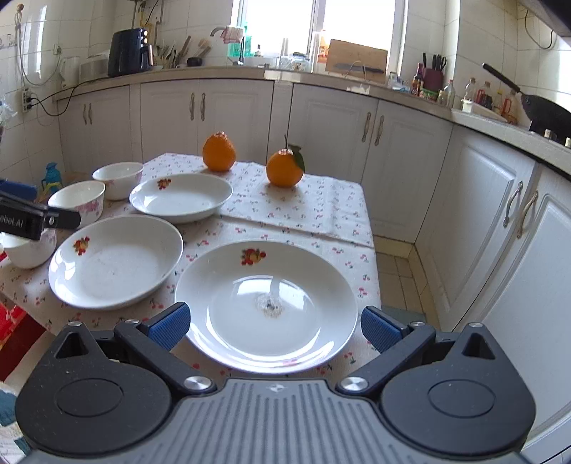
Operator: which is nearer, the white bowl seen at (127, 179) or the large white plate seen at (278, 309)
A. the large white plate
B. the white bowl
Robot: A
